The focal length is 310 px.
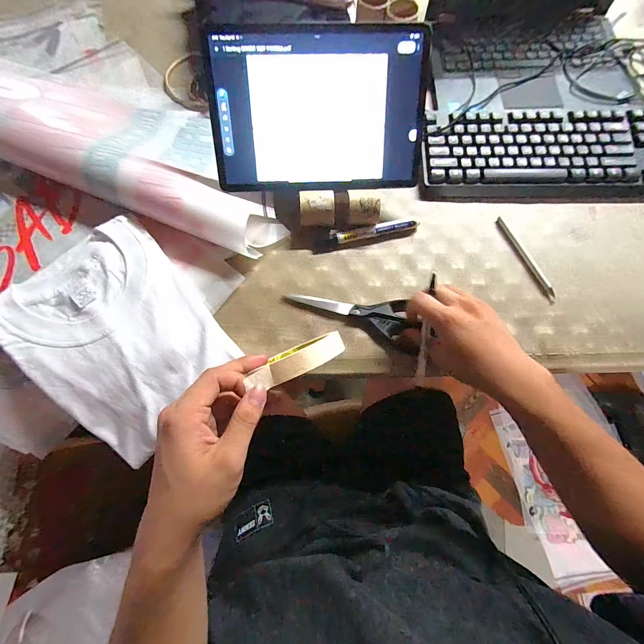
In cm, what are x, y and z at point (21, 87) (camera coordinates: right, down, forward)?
(-43.1, -33.7, 44.5)

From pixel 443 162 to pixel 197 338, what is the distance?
15.83 inches

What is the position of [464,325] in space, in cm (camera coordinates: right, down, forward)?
(13.5, 0.3, 29.4)

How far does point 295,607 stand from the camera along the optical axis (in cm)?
28.7

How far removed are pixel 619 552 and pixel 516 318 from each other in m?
0.234

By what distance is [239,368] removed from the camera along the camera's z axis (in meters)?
0.267

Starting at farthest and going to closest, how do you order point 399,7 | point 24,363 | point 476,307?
1. point 399,7
2. point 24,363
3. point 476,307

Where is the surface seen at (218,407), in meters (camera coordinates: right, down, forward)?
(-0.086, 0.072, 0.259)

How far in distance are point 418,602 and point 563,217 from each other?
0.496 m

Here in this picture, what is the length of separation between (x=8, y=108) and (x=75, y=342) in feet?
1.122

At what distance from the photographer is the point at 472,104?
0.480 metres

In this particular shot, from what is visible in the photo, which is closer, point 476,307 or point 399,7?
point 476,307

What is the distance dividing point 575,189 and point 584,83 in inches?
8.26

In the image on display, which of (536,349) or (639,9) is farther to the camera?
(639,9)

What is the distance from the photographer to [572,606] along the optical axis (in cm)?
25.5

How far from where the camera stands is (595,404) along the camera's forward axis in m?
1.070

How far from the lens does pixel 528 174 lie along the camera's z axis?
1.407ft

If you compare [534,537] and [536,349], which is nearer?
[536,349]

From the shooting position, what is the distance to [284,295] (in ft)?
1.276

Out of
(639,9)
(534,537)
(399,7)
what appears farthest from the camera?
(534,537)

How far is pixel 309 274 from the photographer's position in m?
0.398

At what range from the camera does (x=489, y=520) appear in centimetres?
100.9

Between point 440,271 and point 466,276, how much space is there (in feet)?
0.116
